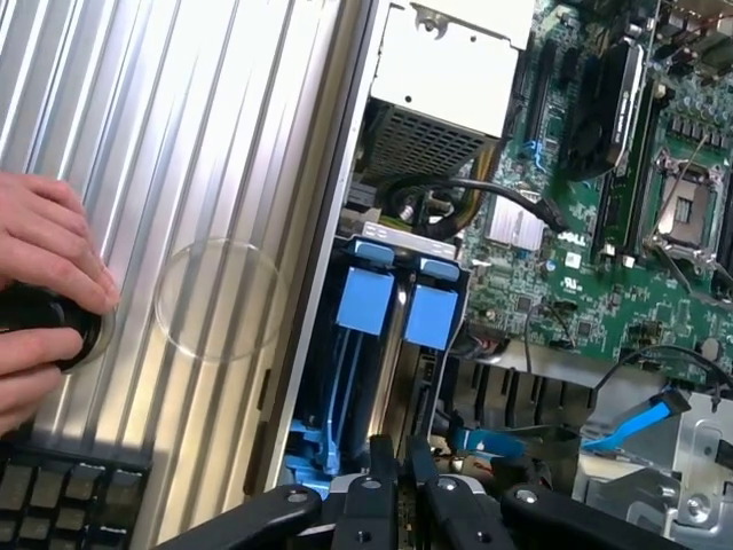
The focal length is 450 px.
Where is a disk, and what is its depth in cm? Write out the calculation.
Position in the image: (218, 300)
Endpoints: (208, 362), (232, 239)
Span in pixels = sqrt((232 - 208)^2 + (362 - 239)^2) = 125 px
Real span ≈ 9.5 cm
Depth = focal length * real span / span in pixels = 450 * 9.5 / 125 = 34.2 cm
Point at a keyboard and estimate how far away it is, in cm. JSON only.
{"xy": [64, 492], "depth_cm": 28.9}
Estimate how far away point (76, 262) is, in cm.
27.4
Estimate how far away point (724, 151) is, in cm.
40.7
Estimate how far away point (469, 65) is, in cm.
20.2
